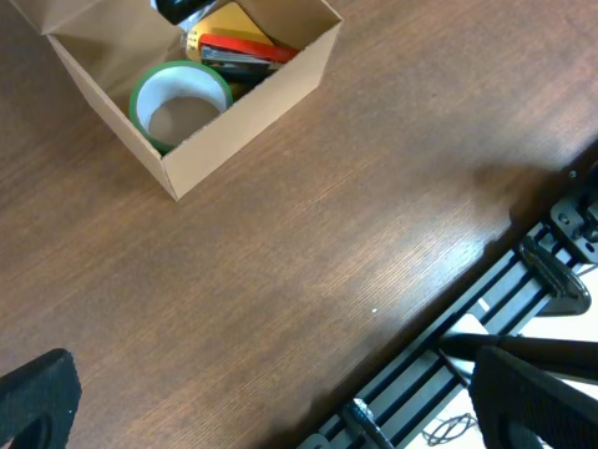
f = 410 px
Sideways move to line up with the green tape roll, please. In centimeters, please.
Answer:
left: 9.1 centimeters
Given the wrist camera frame, should the end effector be moved up or down to point directly at the yellow notepad?
Answer:
up
I need to center on the box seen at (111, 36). Shift left or right?
Answer:
left
Operator check: the yellow notepad left or right of TCP?
Answer:
left
